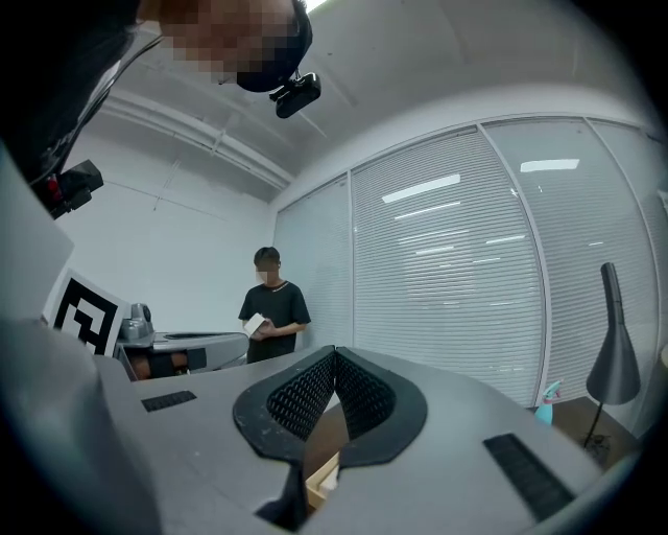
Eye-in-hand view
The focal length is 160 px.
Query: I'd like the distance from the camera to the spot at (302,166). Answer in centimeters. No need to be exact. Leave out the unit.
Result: 169
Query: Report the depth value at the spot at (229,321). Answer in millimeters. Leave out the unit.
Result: 1403
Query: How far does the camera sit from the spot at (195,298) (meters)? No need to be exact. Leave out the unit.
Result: 1.21
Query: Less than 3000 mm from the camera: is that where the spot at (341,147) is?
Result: Yes.
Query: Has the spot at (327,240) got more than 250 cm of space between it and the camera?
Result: No.
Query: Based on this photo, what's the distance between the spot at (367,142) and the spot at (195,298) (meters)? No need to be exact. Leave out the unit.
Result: 2.15
